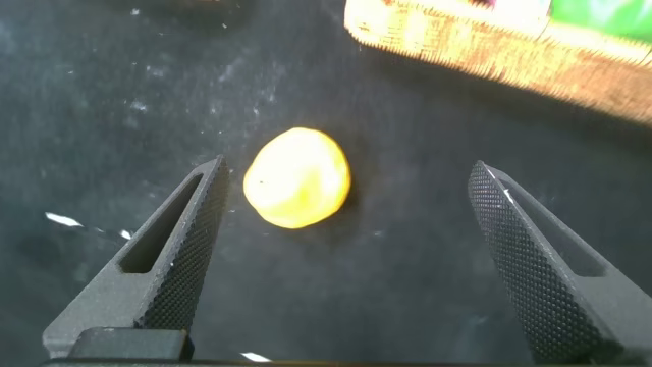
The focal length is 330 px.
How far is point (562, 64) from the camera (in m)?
0.210
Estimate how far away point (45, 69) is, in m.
0.308
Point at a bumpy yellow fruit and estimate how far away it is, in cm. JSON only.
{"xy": [297, 177], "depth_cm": 19.9}
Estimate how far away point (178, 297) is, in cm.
8.4
